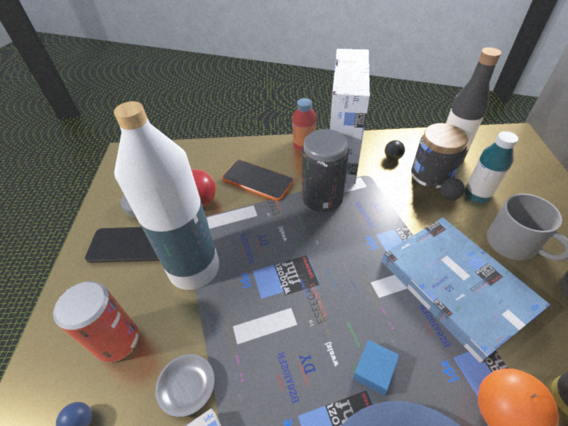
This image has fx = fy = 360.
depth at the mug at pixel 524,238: 56.9 cm
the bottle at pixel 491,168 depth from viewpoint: 63.4 cm
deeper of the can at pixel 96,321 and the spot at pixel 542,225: the spot at pixel 542,225
